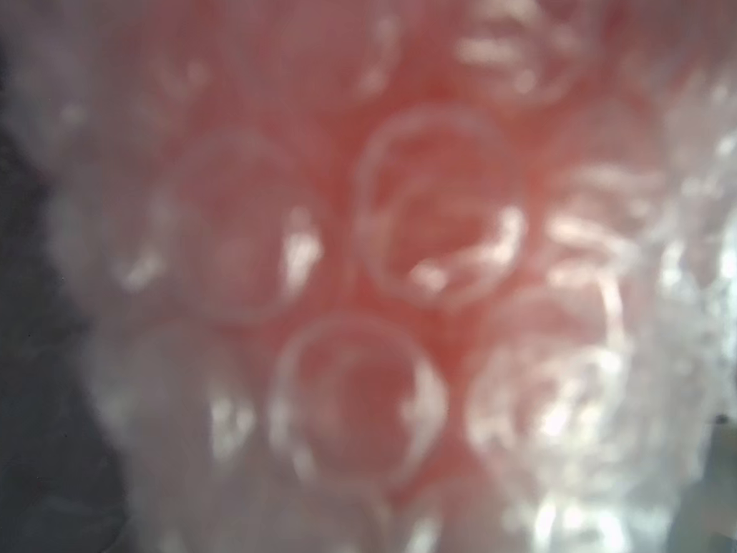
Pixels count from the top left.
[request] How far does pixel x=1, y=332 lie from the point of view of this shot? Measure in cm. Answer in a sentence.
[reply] The camera sees pixel x=1, y=332 at a depth of 8.0 cm.
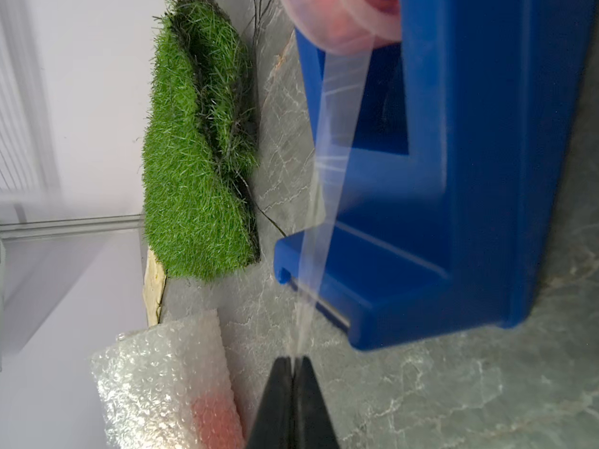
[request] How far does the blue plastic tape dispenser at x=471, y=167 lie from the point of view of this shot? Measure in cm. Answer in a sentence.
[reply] The camera sees the blue plastic tape dispenser at x=471, y=167 at a depth of 7.2 cm.
